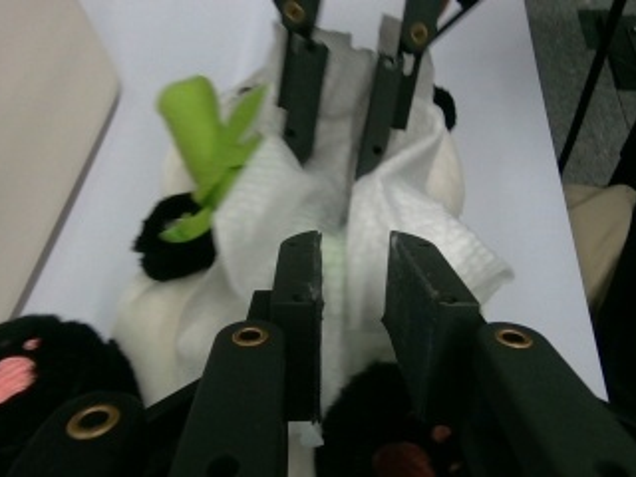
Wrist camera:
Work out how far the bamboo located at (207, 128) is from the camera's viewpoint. About 12.9 cm from the camera.
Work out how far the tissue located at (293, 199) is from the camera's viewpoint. About 12.1 cm from the camera.
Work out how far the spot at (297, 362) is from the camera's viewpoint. About 7.7 cm from the camera.
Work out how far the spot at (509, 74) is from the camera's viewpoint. About 31.0 cm from the camera.
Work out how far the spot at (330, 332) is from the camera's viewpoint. About 10.6 cm from the camera.
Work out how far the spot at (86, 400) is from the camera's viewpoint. About 6.0 cm from the camera.
